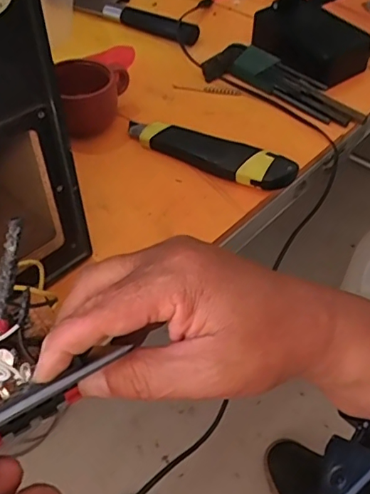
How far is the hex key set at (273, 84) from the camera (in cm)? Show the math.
Opposite edges: (204, 61), (364, 118)
Actual size across the view ≈ 17.6 cm
Apparent size = √((364 − 204)² + (118 − 61)²) = 170 px
Focal length ≈ 510 px
Depth = focal length × actual size ÷ apparent size = 510 × 17.6 ÷ 170 = 52.8 cm
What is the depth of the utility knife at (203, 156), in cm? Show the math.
Opposite edges: (128, 130), (294, 179)
Actual size across the view ≈ 15.4 cm
Apparent size = √((294 − 128)² + (179 − 130)²) = 173 px
Depth = focal length × actual size ÷ apparent size = 510 × 15.4 ÷ 173 = 45.4 cm
